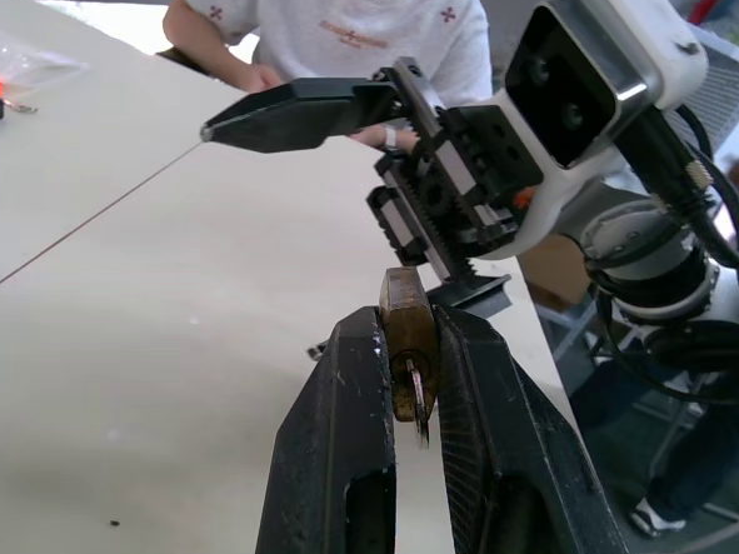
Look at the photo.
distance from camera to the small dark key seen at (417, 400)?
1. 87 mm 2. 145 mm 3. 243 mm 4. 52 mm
1
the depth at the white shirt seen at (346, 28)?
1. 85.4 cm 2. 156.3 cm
1
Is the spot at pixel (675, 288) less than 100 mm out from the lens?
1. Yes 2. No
2
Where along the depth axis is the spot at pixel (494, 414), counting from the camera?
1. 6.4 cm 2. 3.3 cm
1
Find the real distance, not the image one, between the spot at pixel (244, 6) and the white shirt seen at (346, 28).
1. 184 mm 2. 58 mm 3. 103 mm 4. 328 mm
1
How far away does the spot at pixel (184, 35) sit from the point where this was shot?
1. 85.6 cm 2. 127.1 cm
1
